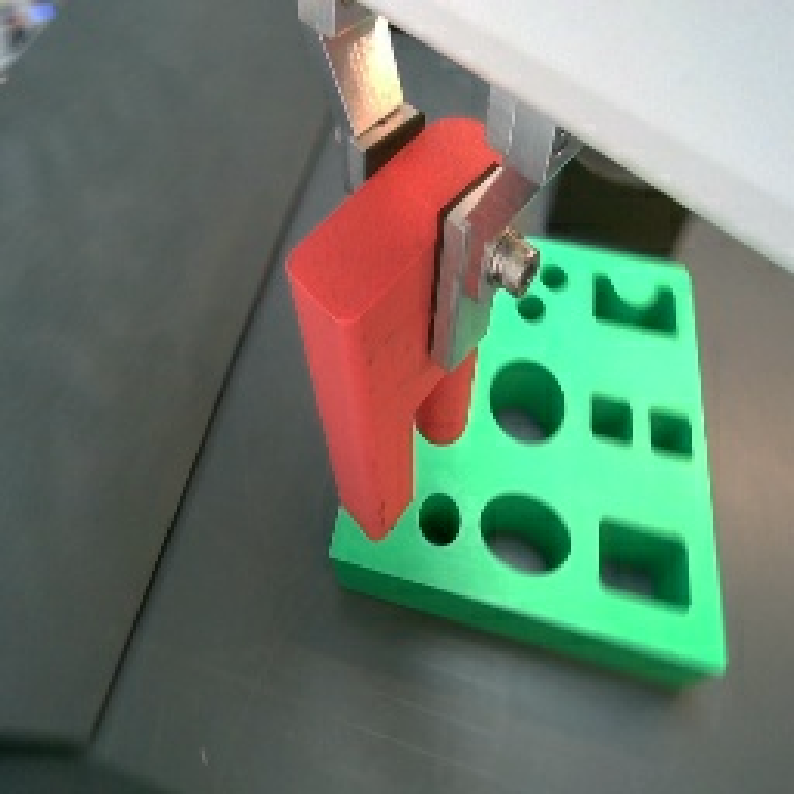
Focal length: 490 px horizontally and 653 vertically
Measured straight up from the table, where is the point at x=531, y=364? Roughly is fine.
5 centimetres.
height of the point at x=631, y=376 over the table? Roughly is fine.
5 centimetres.
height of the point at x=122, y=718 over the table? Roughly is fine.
0 centimetres.
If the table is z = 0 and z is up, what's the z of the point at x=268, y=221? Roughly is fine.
2 centimetres.
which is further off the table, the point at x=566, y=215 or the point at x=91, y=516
The point at x=91, y=516.
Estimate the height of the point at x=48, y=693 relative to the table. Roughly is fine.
3 centimetres.
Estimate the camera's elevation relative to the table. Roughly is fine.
34 centimetres.
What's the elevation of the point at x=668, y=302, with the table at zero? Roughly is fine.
4 centimetres.
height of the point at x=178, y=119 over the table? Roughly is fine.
9 centimetres.
